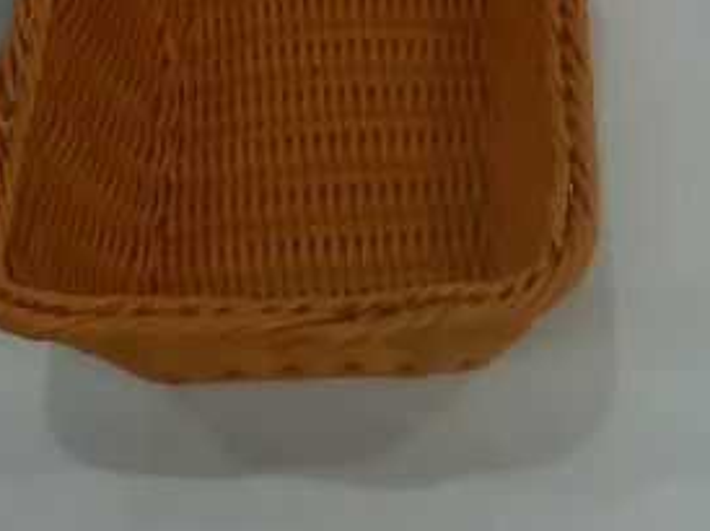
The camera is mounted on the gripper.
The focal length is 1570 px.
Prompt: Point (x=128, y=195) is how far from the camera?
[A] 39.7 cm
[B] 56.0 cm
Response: [B] 56.0 cm

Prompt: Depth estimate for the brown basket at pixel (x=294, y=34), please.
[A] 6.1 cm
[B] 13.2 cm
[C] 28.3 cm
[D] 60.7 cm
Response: [D] 60.7 cm

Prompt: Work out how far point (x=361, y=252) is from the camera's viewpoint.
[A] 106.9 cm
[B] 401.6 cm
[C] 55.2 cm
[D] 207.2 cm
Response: [C] 55.2 cm

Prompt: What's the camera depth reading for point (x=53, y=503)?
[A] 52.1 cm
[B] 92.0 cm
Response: [A] 52.1 cm

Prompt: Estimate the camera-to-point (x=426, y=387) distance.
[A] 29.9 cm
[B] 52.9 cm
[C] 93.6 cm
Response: [B] 52.9 cm

